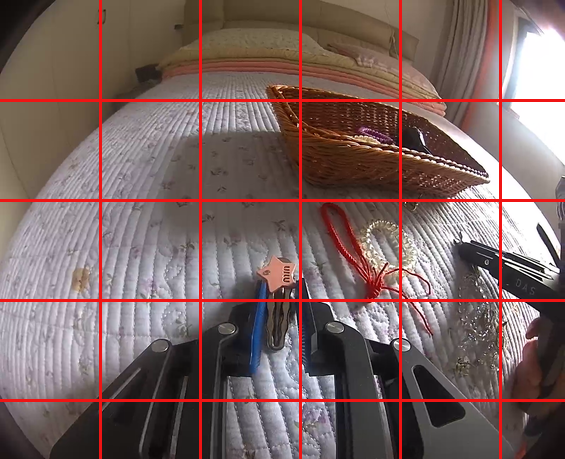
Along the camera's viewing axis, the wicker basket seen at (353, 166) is 16.2 cm out.
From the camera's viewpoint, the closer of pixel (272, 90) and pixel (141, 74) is pixel (272, 90).
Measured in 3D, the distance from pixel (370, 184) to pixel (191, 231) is 16.8 cm.
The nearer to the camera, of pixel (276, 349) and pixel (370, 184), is pixel (276, 349).
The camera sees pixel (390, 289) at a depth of 13.2 cm.
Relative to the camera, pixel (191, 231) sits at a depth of 14.7 cm.
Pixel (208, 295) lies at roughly 11.9 cm from the camera.
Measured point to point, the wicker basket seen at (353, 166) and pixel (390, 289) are 9.8 cm apart.
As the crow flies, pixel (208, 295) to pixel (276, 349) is 4.9 cm.
